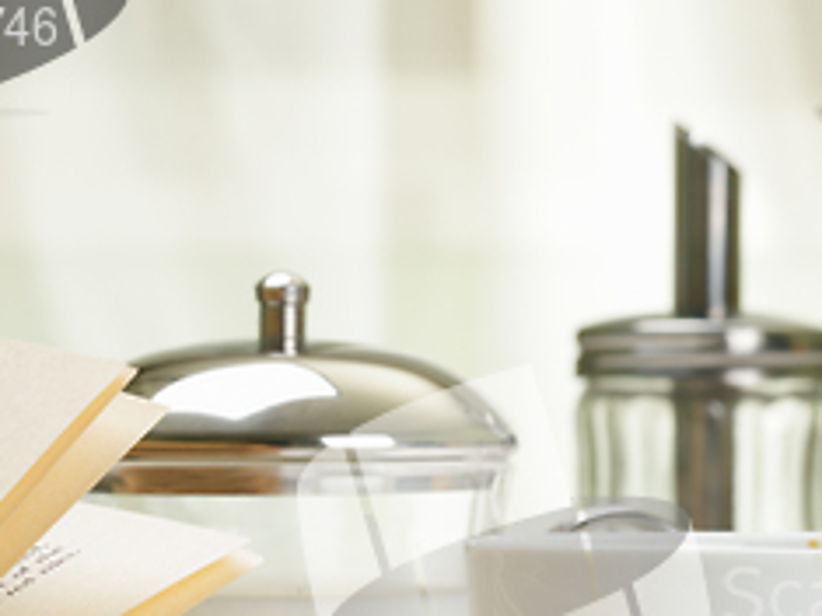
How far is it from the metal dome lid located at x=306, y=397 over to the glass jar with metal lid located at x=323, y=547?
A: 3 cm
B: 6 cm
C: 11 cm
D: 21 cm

A: 3 cm

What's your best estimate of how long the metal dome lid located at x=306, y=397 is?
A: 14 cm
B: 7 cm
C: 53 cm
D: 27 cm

B: 7 cm

